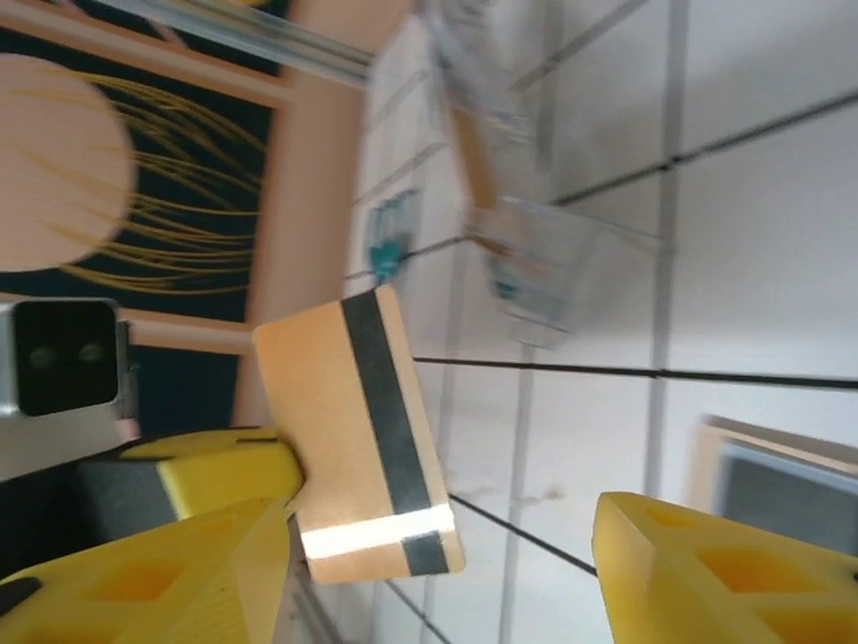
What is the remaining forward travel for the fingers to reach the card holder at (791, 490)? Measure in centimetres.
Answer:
6.8
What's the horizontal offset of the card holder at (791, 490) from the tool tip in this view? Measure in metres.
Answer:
right by 0.122
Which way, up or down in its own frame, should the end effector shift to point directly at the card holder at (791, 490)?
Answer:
down
